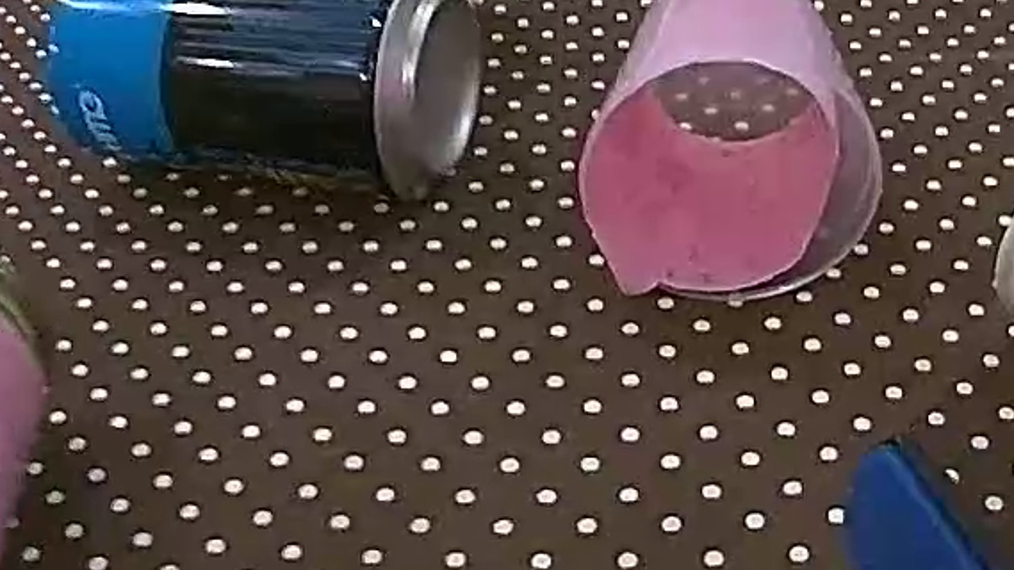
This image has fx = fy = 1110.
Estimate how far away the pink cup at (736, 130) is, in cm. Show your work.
True size ≈ 6.8 cm
Opposite edges: (578, 197), (851, 82)
Size in pixels = √((851 − 578)² + (197 − 82)²) = 296 px
Depth = focal length × true size / size in pixels = 1110 × 6.8 / 296 = 25.5 cm
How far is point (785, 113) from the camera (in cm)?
24.7
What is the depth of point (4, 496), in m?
0.206
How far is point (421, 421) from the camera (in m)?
0.241
